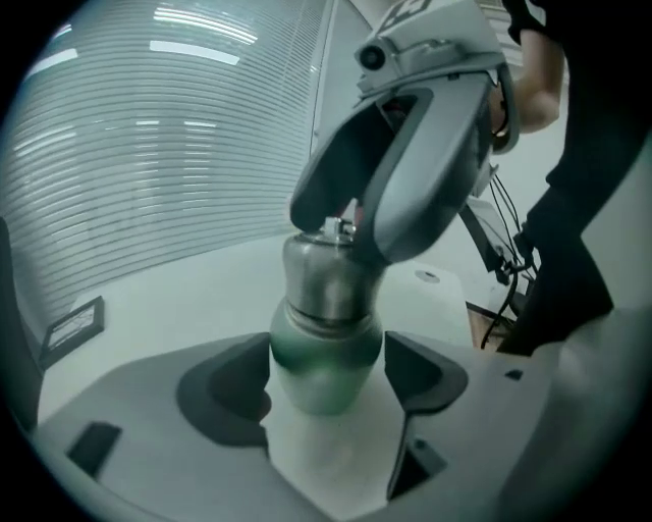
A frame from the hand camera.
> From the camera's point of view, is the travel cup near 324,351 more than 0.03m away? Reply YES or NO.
YES
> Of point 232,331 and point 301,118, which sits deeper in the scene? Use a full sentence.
Of point 232,331 and point 301,118, the camera is farther from point 301,118.
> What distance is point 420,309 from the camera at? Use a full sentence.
Along the camera's viewing axis, point 420,309 is 0.237m out.
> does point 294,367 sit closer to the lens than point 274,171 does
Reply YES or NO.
YES
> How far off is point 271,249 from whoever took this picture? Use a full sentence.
The distance between the lens and point 271,249 is 0.436m.
